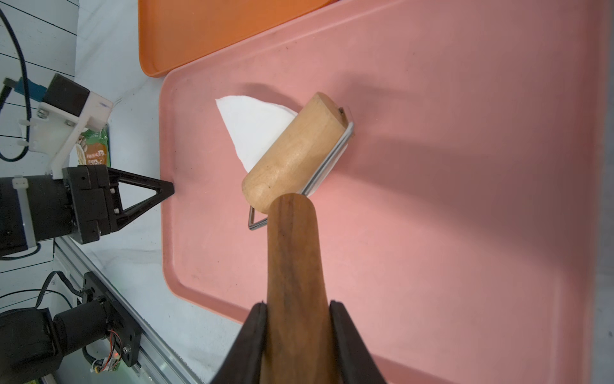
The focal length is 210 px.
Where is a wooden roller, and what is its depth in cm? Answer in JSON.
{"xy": [282, 172], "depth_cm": 15.2}
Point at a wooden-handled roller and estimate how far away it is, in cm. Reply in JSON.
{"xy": [299, 349], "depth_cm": 6.5}
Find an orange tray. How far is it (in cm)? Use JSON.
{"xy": [184, 28], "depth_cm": 27.2}
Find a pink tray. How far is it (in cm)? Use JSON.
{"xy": [455, 200], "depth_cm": 14.8}
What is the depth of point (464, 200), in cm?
14.5
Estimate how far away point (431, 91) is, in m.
0.152
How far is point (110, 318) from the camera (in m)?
0.363
